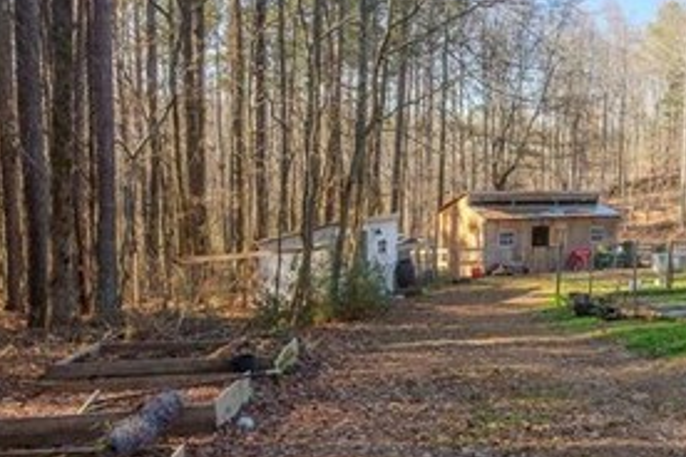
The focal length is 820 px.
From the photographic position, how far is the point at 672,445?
680 centimetres

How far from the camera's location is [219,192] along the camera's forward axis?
3152cm

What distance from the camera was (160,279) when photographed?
21453 mm

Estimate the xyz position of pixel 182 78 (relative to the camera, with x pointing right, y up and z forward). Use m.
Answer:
(-3.75, 3.63, 20.86)

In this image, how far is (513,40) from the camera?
105 feet

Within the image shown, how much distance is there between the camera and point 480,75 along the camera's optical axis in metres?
23.8

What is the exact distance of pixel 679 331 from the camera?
13217mm

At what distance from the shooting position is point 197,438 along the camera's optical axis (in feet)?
24.5

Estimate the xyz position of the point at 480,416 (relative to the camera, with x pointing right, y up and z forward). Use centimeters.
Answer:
(145, -195, 833)

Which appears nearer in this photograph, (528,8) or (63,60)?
(63,60)

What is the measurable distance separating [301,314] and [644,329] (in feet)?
20.5

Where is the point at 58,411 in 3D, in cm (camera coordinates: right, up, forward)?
(-266, -176, 831)

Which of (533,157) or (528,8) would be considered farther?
(533,157)

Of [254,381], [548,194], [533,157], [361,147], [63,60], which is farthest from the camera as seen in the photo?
[533,157]

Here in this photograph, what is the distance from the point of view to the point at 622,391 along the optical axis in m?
9.40

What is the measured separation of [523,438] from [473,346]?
646cm

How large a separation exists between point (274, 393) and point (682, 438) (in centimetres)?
443

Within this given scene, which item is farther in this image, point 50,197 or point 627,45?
point 627,45

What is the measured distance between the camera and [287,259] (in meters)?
19.8

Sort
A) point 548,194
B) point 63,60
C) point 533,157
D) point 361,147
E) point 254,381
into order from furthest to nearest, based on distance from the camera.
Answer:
point 533,157 > point 548,194 > point 361,147 > point 63,60 > point 254,381

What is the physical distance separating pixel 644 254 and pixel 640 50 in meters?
24.3

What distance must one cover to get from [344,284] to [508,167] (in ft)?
88.3

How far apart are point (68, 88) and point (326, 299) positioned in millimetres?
5714
